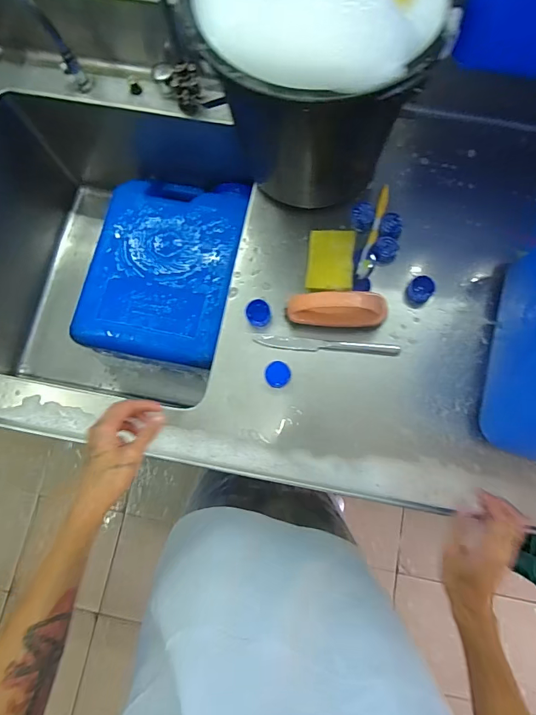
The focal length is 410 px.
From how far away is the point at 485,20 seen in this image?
46.2 cm

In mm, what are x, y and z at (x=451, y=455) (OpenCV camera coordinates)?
(270, 143, 601)

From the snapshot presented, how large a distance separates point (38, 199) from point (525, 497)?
3.542ft

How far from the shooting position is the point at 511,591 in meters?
1.271

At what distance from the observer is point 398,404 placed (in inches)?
24.25

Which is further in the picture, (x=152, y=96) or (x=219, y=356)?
(x=152, y=96)

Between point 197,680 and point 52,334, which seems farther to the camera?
point 52,334

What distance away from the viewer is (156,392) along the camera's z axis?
95.2 centimetres

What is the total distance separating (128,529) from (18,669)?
3.455 feet

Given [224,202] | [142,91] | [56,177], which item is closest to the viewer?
[142,91]

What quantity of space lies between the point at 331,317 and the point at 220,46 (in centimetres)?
35.6

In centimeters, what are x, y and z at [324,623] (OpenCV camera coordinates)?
(5.3, 24.4, 38.9)

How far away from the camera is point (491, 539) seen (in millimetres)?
479

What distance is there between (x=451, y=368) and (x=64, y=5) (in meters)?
0.862

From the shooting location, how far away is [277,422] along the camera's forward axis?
0.631 m

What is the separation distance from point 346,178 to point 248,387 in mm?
373

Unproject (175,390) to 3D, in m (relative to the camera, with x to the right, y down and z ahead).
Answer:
(-0.212, 0.073, 0.958)

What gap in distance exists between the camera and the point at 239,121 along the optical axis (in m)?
0.575

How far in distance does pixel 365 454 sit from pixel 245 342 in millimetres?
247

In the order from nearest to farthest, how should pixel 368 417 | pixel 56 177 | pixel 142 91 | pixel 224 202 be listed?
1. pixel 368 417
2. pixel 142 91
3. pixel 224 202
4. pixel 56 177

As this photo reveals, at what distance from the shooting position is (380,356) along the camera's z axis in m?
0.630

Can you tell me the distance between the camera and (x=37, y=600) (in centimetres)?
38.7
